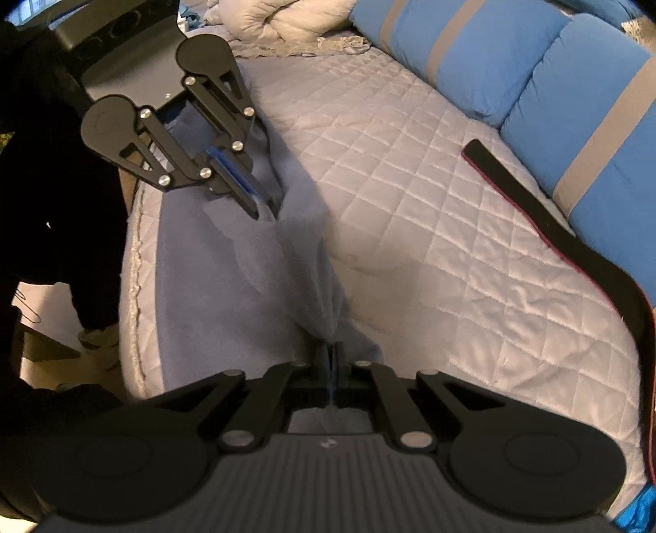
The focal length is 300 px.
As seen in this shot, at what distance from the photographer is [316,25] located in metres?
0.64

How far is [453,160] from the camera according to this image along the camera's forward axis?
382mm

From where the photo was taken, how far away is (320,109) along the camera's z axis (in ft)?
1.40

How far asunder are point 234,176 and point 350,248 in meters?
0.13

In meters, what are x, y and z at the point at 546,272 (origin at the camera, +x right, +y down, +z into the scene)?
(0.244, -0.004, 0.272)

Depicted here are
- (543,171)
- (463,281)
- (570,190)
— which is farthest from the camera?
(543,171)

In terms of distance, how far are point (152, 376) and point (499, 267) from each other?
1.118 feet

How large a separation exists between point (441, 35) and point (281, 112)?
395 mm

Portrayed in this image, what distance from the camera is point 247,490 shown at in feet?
0.12

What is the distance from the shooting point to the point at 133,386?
0.684ft

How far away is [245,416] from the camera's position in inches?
2.56

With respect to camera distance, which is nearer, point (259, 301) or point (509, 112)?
point (259, 301)

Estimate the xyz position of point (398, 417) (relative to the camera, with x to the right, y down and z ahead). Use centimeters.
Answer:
(1.7, 3.3, 6.4)

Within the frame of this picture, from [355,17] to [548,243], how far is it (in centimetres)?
79.2

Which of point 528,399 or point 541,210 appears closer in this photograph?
point 528,399

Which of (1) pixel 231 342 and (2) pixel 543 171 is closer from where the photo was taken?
(1) pixel 231 342

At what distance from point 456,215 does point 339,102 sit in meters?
0.28

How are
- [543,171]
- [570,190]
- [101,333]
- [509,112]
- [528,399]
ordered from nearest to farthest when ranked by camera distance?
[528,399]
[570,190]
[543,171]
[509,112]
[101,333]

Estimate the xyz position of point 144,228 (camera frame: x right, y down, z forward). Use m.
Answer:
(-0.200, -0.052, 0.290)

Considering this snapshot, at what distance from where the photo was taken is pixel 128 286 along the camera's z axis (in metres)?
0.26

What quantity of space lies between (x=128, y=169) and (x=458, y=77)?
0.57 meters

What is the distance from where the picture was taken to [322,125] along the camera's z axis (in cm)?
39.9

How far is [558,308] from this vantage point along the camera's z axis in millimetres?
239
